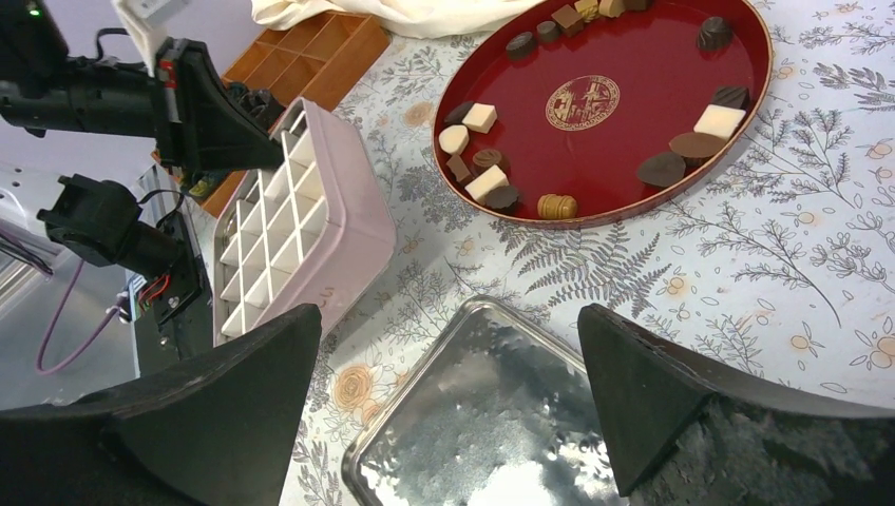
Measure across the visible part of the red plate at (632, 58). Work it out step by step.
Real size ≈ 29.0 cm
Edges: (437, 113), (754, 113)
Apparent size = 754 - 437 = 317 px
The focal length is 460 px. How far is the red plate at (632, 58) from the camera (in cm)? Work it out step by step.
Depth = focal length × real size / apparent size = 460 × 29.0 / 317 = 42.1 cm
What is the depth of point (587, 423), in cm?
30.2
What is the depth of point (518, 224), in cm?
40.6
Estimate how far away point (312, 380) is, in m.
0.424
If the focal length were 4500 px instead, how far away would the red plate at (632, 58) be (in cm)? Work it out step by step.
Depth = focal length × real size / apparent size = 4500 × 29.0 / 317 = 411.7 cm
